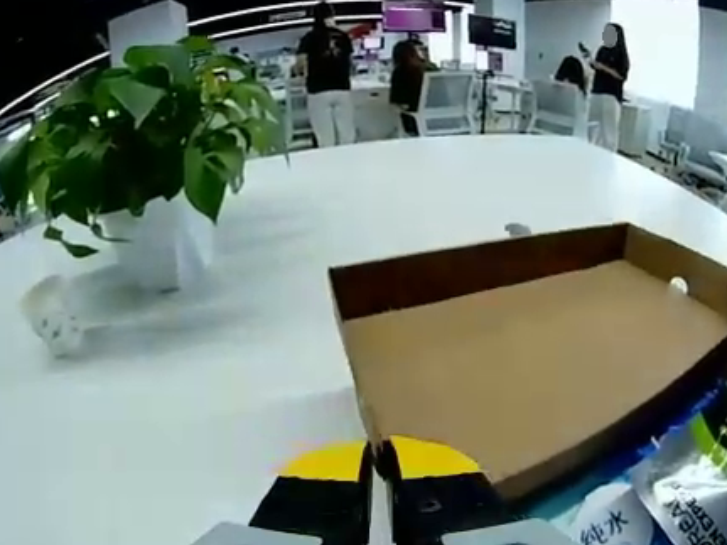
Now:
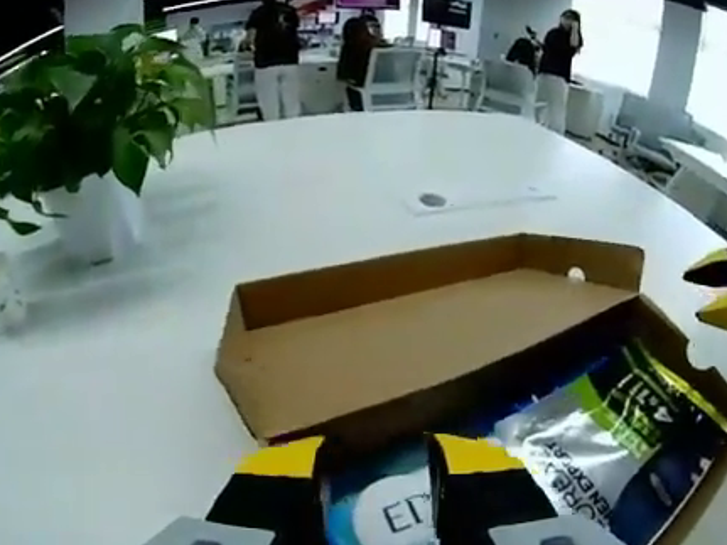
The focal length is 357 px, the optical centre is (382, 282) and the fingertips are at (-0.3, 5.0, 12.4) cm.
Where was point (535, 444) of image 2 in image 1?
[664, 488]
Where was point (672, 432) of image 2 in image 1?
out of view
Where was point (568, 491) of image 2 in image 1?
[692, 531]
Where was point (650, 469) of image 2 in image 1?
out of view
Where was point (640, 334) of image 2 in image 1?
out of view
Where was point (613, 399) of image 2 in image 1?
[723, 435]
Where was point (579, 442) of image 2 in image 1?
[699, 481]
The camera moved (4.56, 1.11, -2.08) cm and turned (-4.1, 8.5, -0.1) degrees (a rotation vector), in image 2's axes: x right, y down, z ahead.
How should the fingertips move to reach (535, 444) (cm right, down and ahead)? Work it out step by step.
Same point in image 1: (664, 488)
Lens distortion: too large to triangulate
Depth by eye ~ 17.2 cm
Right of the camera ~ 8.6 cm
Down from the camera ~ 9.1 cm
From the fingertips = (right, down, depth) - fingertips = (8.6, 9.1, 17.2) - (-0.3, 5.0, 12.4) = (8.9, 4.1, 4.8) cm
Would the fingertips close on that exact spot? no
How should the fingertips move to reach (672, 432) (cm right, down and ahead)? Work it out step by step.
Same point in image 1: out of view, so can't triangulate
Depth by eye ~ 16.0 cm
Right of the camera ~ 19.1 cm
Down from the camera ~ 9.9 cm
From the fingertips = (right, down, depth) - fingertips = (19.1, 9.9, 16.0) - (-0.3, 5.0, 12.4) = (19.4, 4.9, 3.6) cm
Would the fingertips close on that exact spot? no
